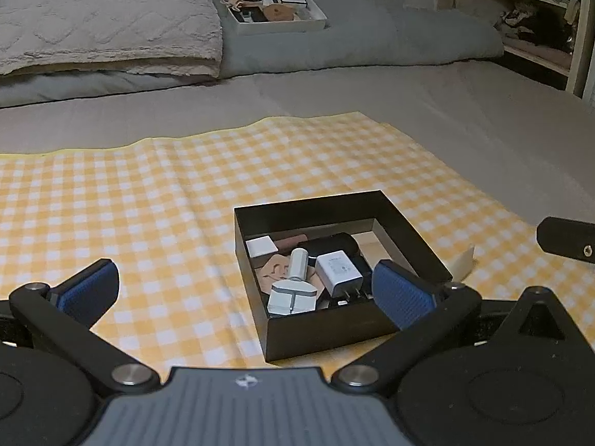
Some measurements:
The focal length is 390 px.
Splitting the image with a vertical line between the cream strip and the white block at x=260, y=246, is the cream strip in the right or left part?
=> right
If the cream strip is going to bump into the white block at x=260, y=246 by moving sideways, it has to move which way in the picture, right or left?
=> left
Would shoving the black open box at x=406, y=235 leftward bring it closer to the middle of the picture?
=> yes
